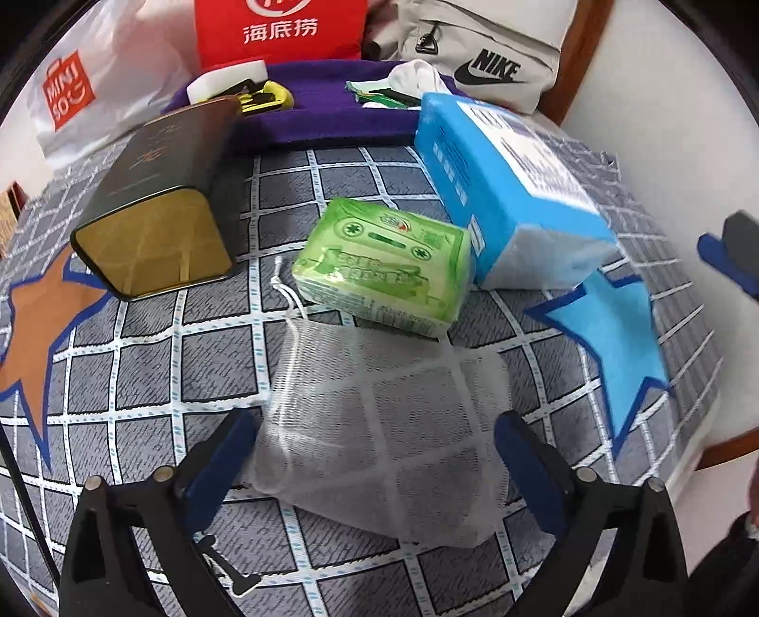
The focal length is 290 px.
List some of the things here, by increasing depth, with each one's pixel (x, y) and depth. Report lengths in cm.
- blue and white box: [531, 224], 10.8 cm
- white mesh bag: [375, 431], 11.4 cm
- green soap package: [404, 270], 12.0 cm
- yellow and black tool: [271, 96], 19.8 cm

